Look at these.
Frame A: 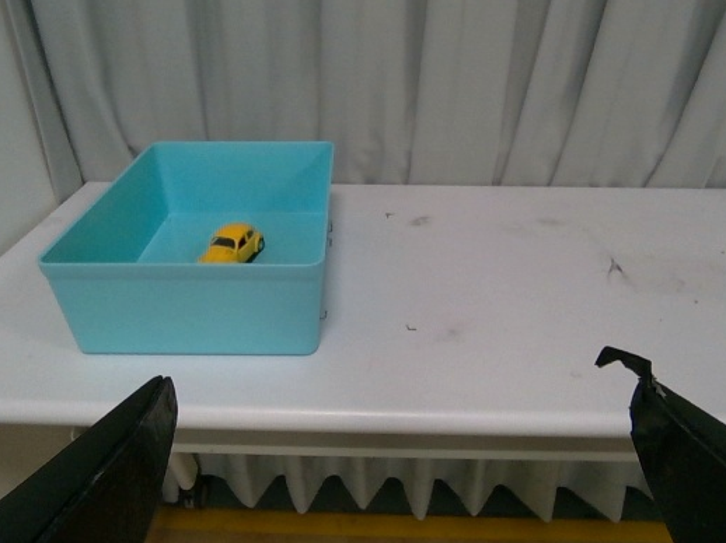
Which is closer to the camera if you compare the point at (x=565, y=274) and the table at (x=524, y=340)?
the table at (x=524, y=340)
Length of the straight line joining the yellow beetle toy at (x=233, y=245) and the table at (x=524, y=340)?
30.8 centimetres
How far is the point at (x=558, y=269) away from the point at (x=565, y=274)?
1.2 centimetres
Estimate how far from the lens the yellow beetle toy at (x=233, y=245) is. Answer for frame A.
58.7 centimetres
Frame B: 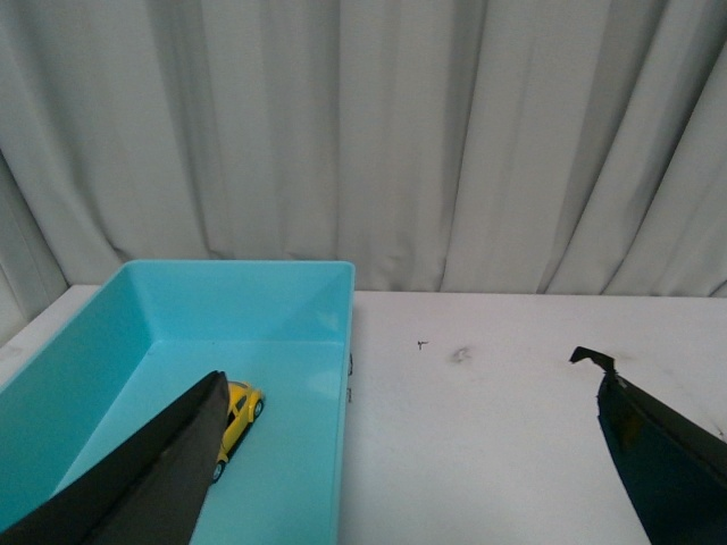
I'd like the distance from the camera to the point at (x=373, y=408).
43.5 centimetres
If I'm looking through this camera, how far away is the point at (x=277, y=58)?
43.9 centimetres
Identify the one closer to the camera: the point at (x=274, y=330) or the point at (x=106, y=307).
the point at (x=106, y=307)
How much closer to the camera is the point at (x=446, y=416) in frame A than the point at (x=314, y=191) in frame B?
7.7 centimetres
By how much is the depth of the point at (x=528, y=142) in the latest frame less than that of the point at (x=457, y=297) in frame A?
11.3 centimetres
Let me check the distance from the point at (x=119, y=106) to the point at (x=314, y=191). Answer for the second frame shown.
22.0 centimetres
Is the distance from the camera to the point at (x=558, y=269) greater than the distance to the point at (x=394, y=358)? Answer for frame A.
yes
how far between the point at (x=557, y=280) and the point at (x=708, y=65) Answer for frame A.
34.7 centimetres
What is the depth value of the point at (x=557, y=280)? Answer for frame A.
62.4 centimetres
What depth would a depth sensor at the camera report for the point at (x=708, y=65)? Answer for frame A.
69.7 centimetres
